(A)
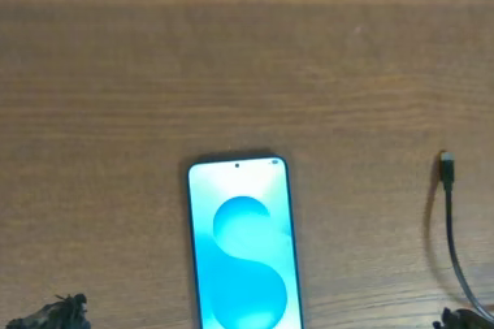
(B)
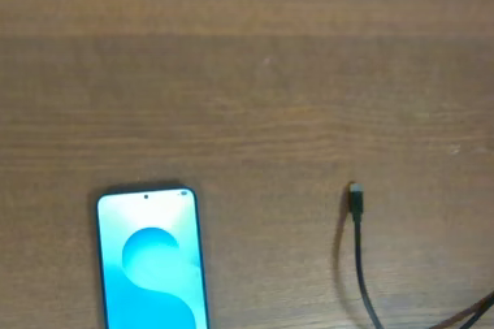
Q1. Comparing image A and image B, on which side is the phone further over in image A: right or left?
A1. right

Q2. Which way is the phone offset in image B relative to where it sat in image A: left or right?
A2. left

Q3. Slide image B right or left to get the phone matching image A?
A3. right

